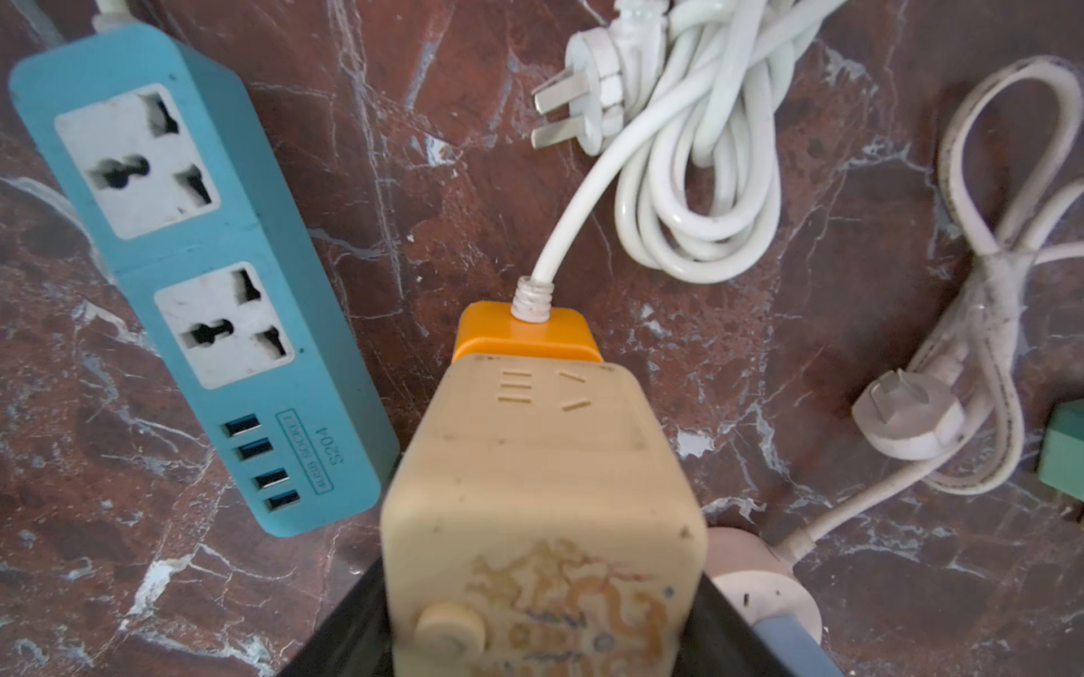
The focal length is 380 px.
More than 2.4 inches wide: is that true of the bare white outlet at 126,137? Answer in JSON.
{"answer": false}
Need depth of the bare white outlet at 126,137 from the camera. [inches] Answer in JSON.
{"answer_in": 4.4}
